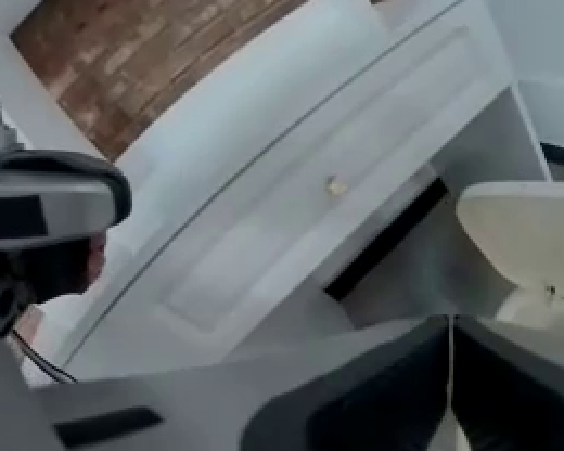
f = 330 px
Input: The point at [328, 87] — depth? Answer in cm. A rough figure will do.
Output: 33
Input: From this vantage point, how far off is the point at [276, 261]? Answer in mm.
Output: 406
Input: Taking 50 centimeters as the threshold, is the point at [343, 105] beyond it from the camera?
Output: Nope
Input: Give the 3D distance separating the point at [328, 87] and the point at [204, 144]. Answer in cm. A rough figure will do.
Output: 33
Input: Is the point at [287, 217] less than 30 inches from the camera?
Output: Yep
